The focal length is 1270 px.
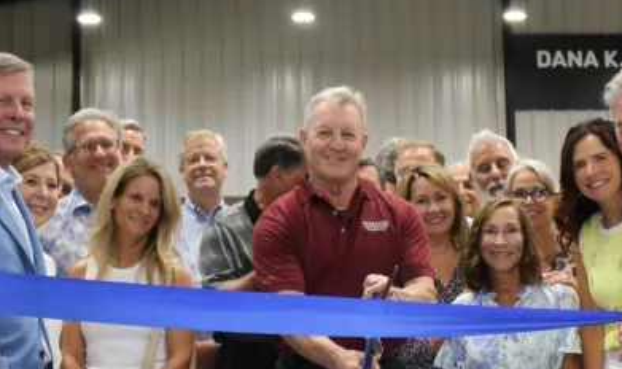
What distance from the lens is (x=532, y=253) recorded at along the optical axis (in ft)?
14.1

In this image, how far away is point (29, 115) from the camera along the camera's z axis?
341 cm

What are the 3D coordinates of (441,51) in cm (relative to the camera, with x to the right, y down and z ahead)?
(153, -156, 1496)

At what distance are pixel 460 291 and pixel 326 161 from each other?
2.67 ft

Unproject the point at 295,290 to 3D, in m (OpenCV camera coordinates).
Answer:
(-0.05, 0.32, 3.90)

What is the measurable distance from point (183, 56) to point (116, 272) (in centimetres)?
1091

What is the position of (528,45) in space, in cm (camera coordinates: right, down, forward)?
(253, -161, 1475)

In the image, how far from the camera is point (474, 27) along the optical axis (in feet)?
49.1

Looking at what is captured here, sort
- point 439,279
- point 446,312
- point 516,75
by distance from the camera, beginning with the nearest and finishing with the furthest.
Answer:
point 446,312
point 439,279
point 516,75

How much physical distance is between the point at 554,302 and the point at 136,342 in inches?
54.3

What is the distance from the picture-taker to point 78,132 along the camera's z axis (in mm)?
5060

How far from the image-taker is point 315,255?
3970mm

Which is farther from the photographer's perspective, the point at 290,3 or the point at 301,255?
the point at 290,3

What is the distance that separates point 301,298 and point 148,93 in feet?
37.9

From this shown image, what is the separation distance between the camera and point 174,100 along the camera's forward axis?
14.9 metres

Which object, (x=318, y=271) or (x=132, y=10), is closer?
(x=318, y=271)

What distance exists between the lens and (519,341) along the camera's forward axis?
4252 millimetres

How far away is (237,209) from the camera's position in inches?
198

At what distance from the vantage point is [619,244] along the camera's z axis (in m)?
4.11

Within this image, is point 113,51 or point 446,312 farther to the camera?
point 113,51

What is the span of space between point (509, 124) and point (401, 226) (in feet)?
36.3

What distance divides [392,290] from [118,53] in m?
11.3

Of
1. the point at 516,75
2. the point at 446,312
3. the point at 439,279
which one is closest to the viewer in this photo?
the point at 446,312
